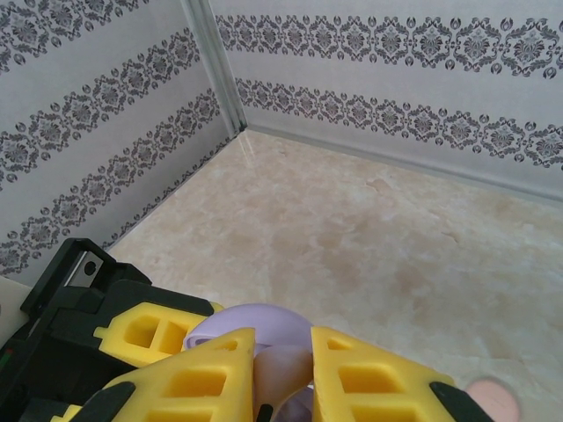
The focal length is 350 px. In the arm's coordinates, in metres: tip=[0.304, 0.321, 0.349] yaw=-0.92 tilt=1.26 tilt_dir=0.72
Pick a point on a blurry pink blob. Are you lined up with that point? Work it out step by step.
Blurry pink blob: at (493, 397)
Where the gripper would land, going straight down: (284, 345)
Offset right in the image ≈ 0.144 m
Offset up in the image ≈ 0.075 m (as if seen from straight overhead; perspective puts the point's pixel below the landing spot)
Image right, in the arm's axes = (cos(yaw), sin(yaw)) = (cos(-0.92), sin(-0.92)) = (0.606, -0.796)
Image up, in the arm's axes = (-sin(yaw), cos(yaw)) = (0.796, 0.606)
Move = offset right × image right + offset up × image up = 0.144 × (0.606, -0.796) + 0.075 × (0.796, 0.606) = (0.147, -0.069) m
New position = tip + move = (0.304, 0.321) + (0.147, -0.069) = (0.451, 0.252) m
Distance to move = √(0.147² + (-0.069)²) = 0.162 m
Lined up (within 0.02 m)? 0.162 ≥ 0.02, so no
